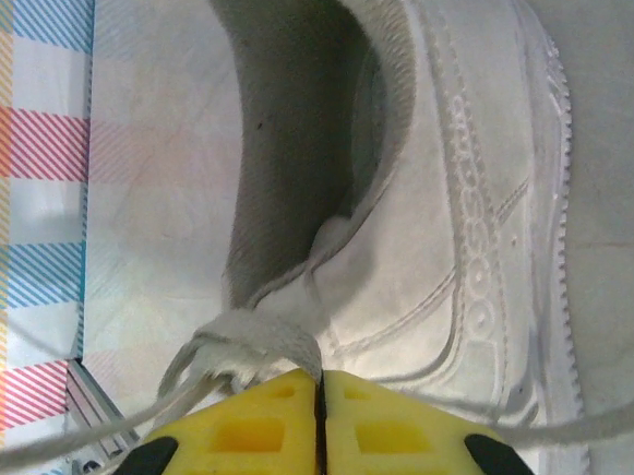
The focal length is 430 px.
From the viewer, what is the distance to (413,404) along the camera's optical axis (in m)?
0.074

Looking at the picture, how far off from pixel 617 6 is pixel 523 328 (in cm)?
10.9

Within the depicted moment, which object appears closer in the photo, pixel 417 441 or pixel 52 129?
pixel 417 441

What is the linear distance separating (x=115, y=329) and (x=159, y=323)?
122 mm

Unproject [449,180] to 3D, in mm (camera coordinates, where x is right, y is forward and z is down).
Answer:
(30, 98, -13)

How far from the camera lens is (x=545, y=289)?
135 mm

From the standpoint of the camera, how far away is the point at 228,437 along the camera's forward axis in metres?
0.072

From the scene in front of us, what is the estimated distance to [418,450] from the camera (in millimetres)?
68

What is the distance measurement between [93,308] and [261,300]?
51.0 centimetres

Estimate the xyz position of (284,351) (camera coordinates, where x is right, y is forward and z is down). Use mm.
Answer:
(-7, 93, 25)

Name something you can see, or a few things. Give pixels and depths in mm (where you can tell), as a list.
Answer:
- bunched lace (260,337)
- shoe (450,206): 100 mm

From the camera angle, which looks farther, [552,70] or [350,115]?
[350,115]

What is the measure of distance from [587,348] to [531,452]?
0.130 ft

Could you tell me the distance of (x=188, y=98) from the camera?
345 mm

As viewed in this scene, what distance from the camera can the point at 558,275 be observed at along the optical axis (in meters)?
0.146

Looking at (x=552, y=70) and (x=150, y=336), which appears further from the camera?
(x=150, y=336)

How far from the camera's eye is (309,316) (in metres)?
0.099

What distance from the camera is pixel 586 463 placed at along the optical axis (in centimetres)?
14.5
